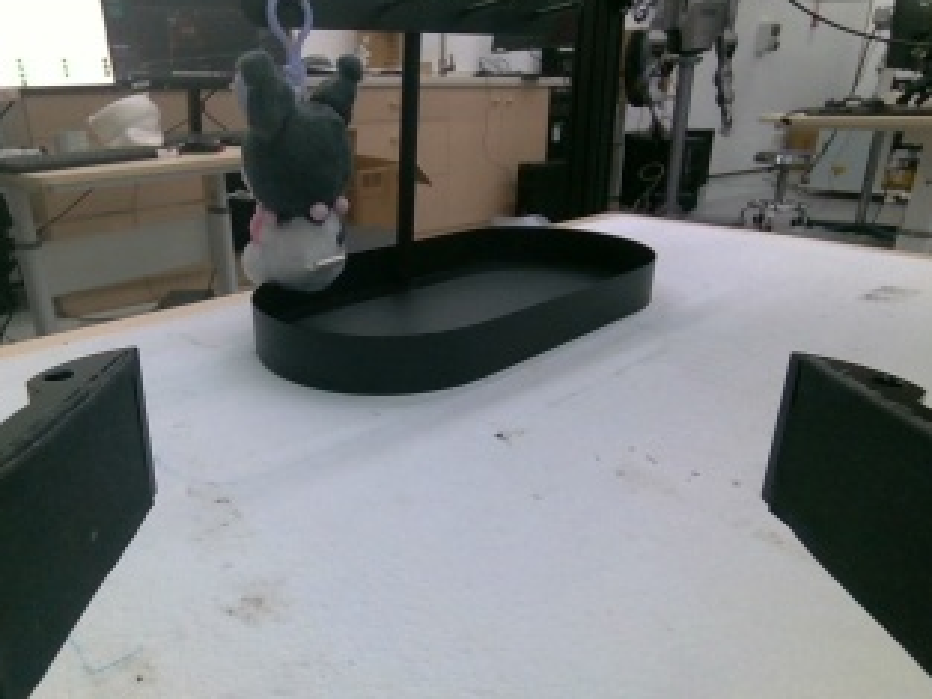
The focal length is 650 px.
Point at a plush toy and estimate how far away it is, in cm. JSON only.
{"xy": [299, 153], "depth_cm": 33.5}
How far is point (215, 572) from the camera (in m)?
0.196
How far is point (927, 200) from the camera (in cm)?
176.9
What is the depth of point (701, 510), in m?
0.221
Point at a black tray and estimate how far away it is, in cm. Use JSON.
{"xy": [448, 304], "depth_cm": 43.6}
